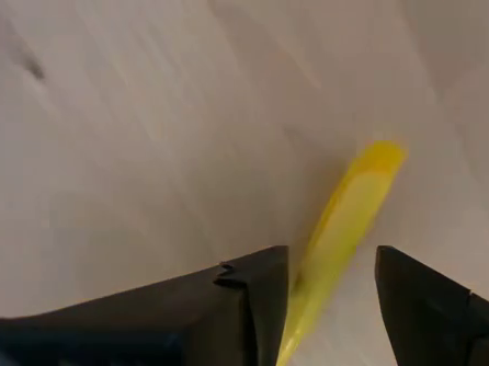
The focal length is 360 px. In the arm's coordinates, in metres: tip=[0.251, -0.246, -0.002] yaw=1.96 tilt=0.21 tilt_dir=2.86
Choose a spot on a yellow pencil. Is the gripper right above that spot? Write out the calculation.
Yellow pencil: pixel (343, 232)
Going straight down, the gripper lands at: (321, 262)
Offset right in the picture ~ 0.007 m
Offset up in the picture ~ 0.009 m
Picture right, in the arm's axes = (cos(yaw), sin(yaw)) = (cos(1.96), sin(1.96)) = (-0.379, 0.925)
Picture up, in the arm's axes = (-sin(yaw), cos(yaw)) = (-0.925, -0.379)
Move = offset right * picture right + offset up * picture up = 0.007 * (-0.379, 0.925) + 0.009 * (-0.925, -0.379) = (-0.011, 0.003) m
Goal = tip + move = (0.251, -0.246) + (-0.011, 0.003) = (0.240, -0.243) m
Length of the move = sqrt((-0.011)**2 + 0.003**2) = 0.011 m
Lined up (within 0.02 m)? 0.011 < 0.02, so yes
